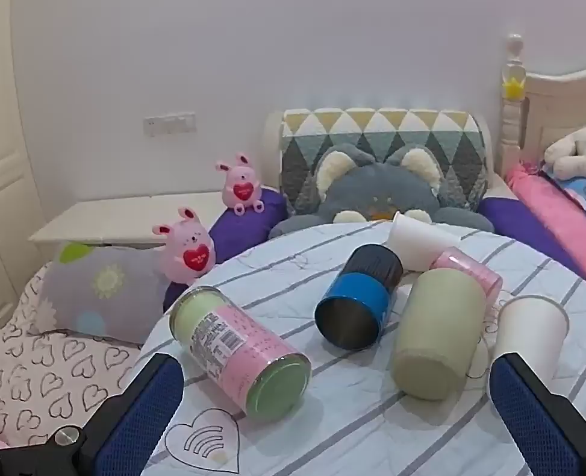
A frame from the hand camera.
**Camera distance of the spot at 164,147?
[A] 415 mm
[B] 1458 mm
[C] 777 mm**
[B] 1458 mm

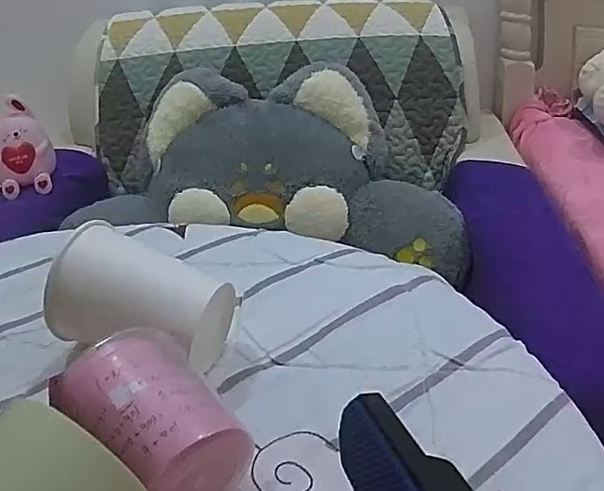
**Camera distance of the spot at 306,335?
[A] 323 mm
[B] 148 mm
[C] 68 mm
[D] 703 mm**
[A] 323 mm

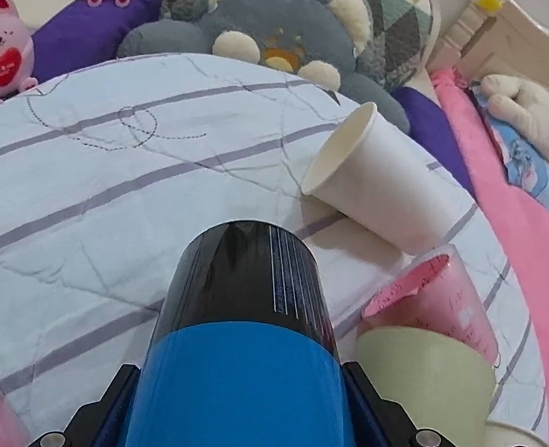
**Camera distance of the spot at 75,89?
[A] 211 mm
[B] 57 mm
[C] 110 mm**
[A] 211 mm

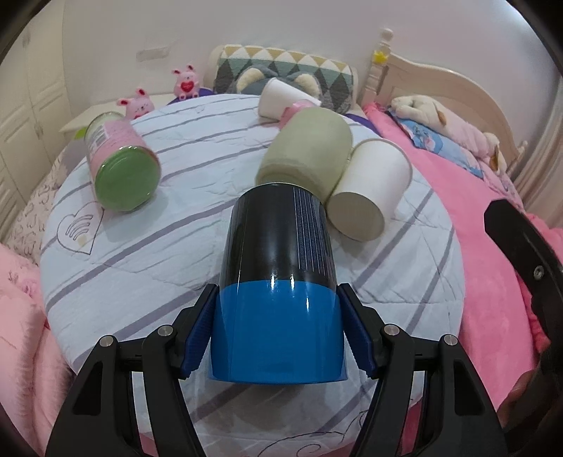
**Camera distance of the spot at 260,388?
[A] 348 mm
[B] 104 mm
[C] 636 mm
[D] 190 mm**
[B] 104 mm

